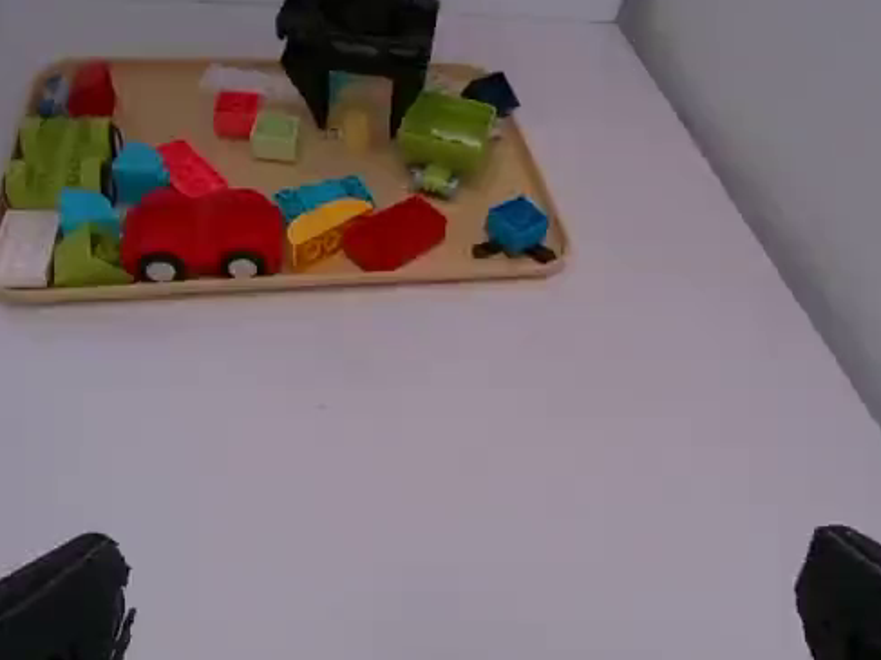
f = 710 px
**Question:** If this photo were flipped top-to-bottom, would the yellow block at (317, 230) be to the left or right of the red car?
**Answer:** right

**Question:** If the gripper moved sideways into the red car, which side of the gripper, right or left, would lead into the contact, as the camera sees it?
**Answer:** left

